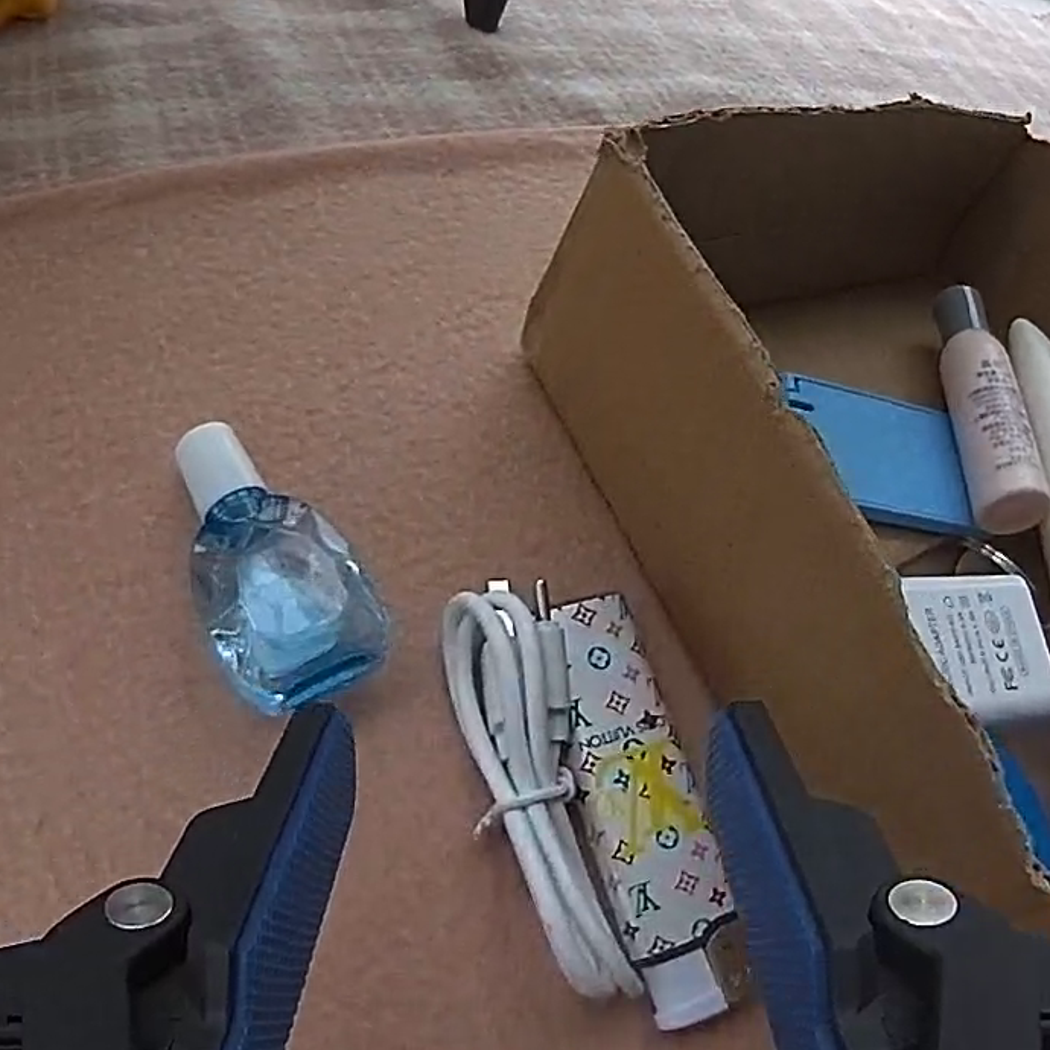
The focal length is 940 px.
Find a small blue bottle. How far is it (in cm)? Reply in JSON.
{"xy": [292, 614], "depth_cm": 14.8}
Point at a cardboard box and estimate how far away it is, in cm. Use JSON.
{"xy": [647, 291], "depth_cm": 15.9}
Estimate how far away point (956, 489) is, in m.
0.212
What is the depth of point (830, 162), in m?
0.205
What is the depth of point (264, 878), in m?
0.081
